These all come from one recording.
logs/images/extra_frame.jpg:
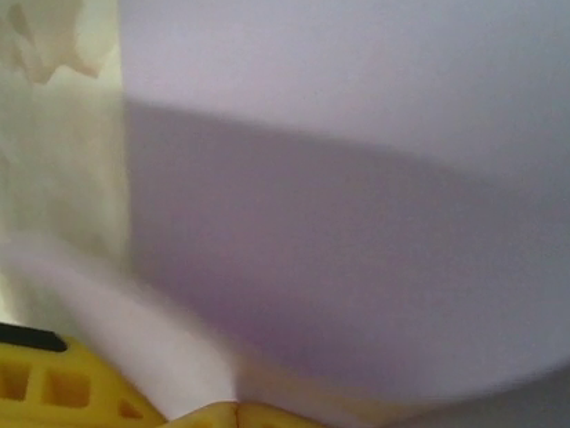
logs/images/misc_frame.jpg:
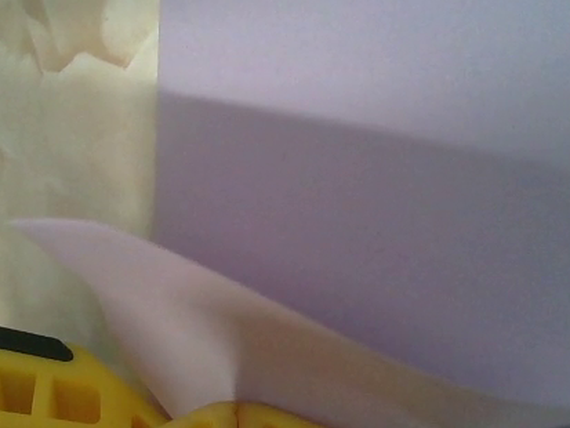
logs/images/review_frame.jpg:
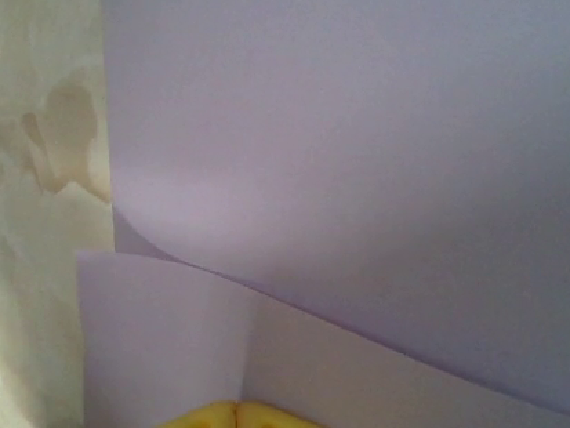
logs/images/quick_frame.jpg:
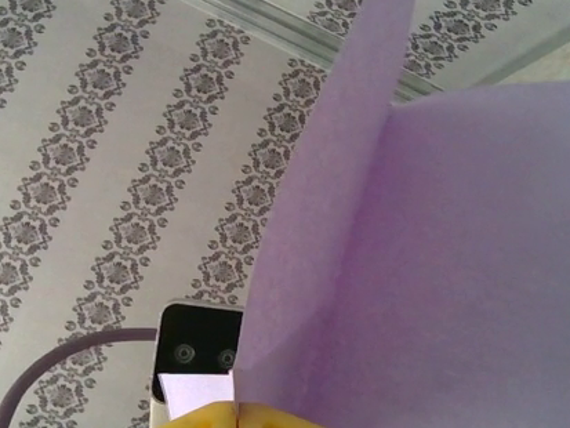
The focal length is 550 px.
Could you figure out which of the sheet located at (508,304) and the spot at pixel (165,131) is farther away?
the spot at pixel (165,131)
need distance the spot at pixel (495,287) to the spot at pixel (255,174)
65 centimetres
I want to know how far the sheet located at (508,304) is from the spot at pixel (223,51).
71 centimetres
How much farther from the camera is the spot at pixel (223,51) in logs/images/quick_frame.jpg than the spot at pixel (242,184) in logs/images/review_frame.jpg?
72 centimetres
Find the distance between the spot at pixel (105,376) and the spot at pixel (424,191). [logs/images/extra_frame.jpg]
9 centimetres
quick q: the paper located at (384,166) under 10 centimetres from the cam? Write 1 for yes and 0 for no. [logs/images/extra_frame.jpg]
1
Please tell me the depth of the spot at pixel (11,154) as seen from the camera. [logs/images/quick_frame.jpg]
71 centimetres
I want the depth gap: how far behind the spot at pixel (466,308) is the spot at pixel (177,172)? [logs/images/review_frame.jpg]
3 centimetres
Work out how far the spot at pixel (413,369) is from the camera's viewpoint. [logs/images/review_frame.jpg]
7 centimetres
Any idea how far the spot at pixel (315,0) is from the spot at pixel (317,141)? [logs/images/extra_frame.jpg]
2 centimetres
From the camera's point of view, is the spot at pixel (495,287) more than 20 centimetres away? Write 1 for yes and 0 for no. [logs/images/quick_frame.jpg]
0
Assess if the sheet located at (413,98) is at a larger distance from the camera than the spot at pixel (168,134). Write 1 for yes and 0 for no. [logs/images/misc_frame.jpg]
0
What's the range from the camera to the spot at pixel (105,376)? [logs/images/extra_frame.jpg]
12 centimetres
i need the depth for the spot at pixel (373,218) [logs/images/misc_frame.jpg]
8 centimetres
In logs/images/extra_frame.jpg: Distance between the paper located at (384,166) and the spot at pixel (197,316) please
5 centimetres
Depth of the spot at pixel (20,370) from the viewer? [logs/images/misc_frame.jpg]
10 centimetres
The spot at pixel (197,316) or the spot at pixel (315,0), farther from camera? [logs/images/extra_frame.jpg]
the spot at pixel (197,316)
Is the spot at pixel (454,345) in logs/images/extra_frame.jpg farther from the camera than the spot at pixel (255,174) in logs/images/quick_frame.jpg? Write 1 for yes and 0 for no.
0
